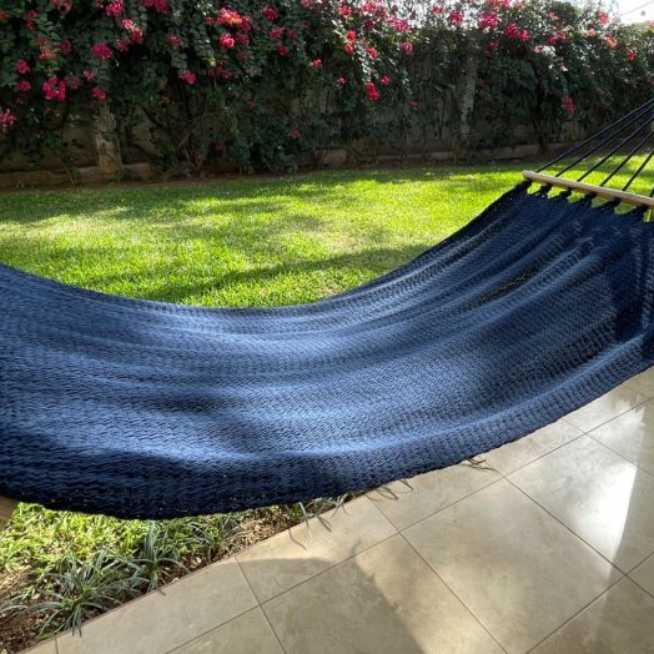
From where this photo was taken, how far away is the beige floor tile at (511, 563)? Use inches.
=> 51.0
